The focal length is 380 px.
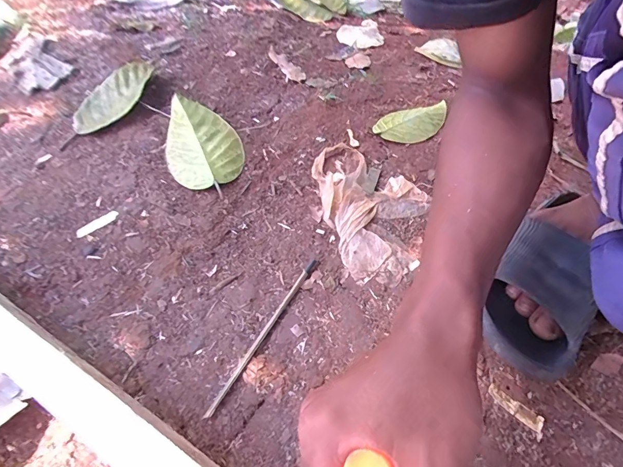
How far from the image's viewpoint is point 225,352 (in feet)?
1.296

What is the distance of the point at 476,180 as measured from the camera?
25.8 centimetres

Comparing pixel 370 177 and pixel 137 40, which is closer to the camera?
pixel 370 177

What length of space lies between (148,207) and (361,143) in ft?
1.014

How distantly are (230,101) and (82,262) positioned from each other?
33.7 cm

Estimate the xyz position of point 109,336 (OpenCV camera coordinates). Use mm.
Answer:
(-220, 113, 420)

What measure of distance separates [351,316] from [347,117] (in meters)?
0.342

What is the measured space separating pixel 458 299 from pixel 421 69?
2.382 feet

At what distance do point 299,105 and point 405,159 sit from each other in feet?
0.677

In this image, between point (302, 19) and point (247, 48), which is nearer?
point (247, 48)

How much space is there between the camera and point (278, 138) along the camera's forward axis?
572mm

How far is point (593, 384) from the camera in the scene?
354 mm

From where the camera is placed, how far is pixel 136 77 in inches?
26.79

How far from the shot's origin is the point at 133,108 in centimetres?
62.2

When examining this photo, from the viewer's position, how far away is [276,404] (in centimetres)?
36.5

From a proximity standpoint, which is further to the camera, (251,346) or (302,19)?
(302,19)

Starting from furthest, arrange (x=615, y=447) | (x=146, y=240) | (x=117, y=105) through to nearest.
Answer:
(x=117, y=105)
(x=146, y=240)
(x=615, y=447)

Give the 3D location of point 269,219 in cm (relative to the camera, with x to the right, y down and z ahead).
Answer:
(-5.3, -1.8, 48.6)

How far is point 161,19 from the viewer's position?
89.7 centimetres

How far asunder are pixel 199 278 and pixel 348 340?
0.616 ft

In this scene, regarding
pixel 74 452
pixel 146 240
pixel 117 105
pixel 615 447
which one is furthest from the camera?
pixel 117 105

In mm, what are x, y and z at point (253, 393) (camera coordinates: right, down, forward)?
(-56, 157, 373)

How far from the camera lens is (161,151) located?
57.4 centimetres
